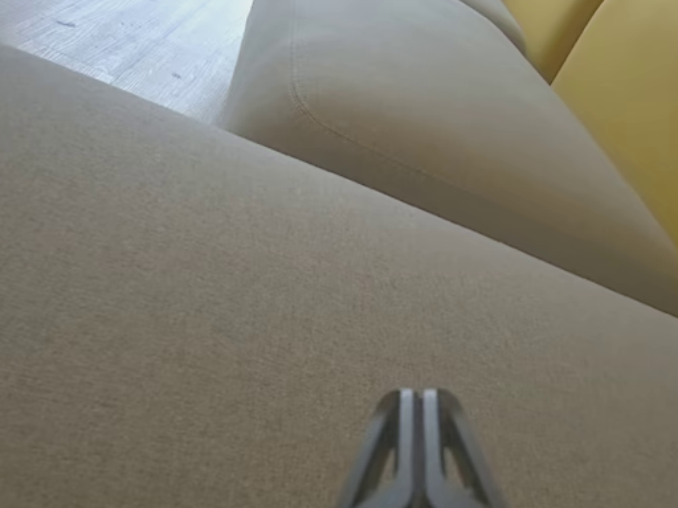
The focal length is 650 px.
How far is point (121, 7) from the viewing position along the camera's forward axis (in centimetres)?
146.0

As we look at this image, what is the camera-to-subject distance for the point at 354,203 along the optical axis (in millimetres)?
405

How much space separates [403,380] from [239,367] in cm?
7.1

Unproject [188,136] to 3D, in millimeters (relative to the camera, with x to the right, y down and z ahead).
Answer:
(-86, -68, 397)

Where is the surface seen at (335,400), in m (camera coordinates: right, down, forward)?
(-0.001, 0.057, 0.251)

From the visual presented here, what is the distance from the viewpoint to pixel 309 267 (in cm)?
32.0

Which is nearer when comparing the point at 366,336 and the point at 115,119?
the point at 366,336

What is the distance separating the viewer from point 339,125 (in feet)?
2.034

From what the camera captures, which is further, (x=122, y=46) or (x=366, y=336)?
(x=122, y=46)

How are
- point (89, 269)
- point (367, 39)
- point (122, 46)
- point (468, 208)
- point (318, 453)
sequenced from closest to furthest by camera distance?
point (318, 453)
point (89, 269)
point (468, 208)
point (367, 39)
point (122, 46)

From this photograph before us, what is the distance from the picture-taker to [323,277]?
12.49 inches

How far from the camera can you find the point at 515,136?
750 mm

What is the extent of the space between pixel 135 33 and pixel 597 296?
1213 mm

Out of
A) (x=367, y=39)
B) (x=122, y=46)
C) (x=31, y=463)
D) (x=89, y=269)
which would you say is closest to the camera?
(x=31, y=463)

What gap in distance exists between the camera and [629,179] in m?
1.045

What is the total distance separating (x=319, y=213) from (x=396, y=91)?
1.161 feet

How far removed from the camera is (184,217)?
12.49 inches

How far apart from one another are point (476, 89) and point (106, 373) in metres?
0.703

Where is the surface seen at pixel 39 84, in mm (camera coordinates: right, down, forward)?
(-162, -92, 380)

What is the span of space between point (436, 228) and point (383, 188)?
0.699 ft

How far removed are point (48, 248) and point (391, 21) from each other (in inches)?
29.83

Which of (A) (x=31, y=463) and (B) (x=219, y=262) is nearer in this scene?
(A) (x=31, y=463)

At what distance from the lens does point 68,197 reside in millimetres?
297
